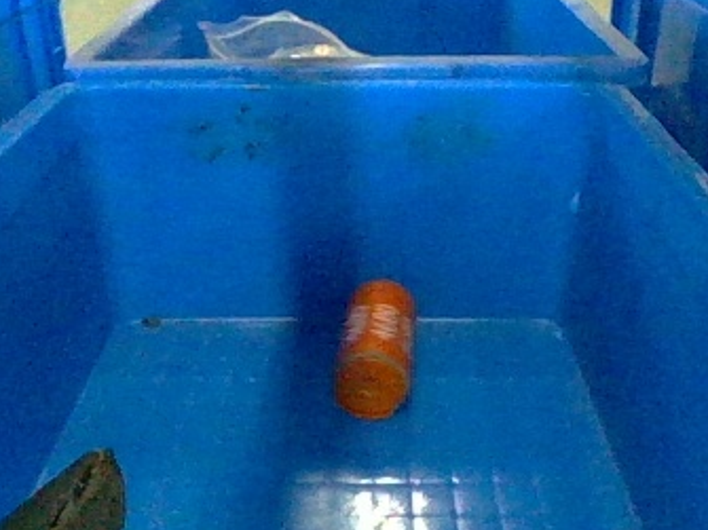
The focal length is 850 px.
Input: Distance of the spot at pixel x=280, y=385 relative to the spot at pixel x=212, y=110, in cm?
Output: 16.5
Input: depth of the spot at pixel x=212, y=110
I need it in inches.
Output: 19.6
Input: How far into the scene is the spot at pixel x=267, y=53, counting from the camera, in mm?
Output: 758
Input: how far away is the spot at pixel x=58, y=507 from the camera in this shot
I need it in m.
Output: 0.084
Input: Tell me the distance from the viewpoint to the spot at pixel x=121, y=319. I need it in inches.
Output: 21.6
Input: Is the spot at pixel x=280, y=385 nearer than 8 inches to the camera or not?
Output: No.
